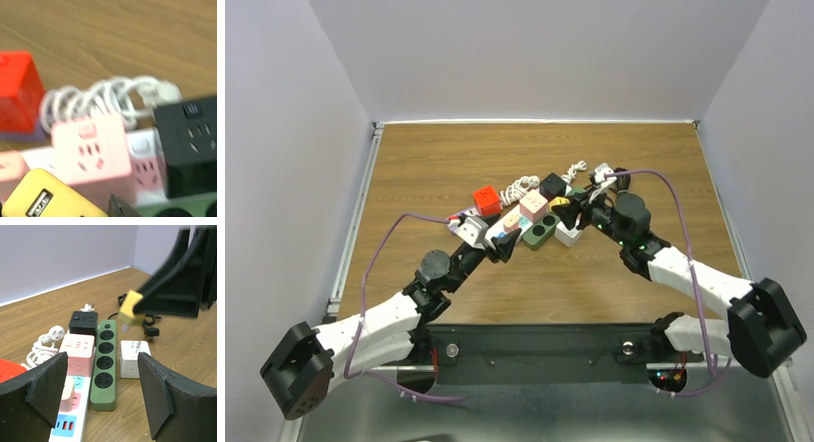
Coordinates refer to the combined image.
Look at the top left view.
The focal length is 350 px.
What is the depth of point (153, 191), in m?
0.306
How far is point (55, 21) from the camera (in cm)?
50.5
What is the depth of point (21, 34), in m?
0.507
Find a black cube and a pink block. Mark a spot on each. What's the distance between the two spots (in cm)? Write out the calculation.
Black cube: at (200, 143), depth ≈ 25.4 cm
Pink block: at (88, 151), depth ≈ 27.2 cm
Gap in the image plane ≈ 8.1 cm
Depth gap = 27.2 - 25.4 = 1.8 cm
Total distance = √(gap in the image plane² + depth gap²) = √(8.1² + 1.8²) = 8.3 cm
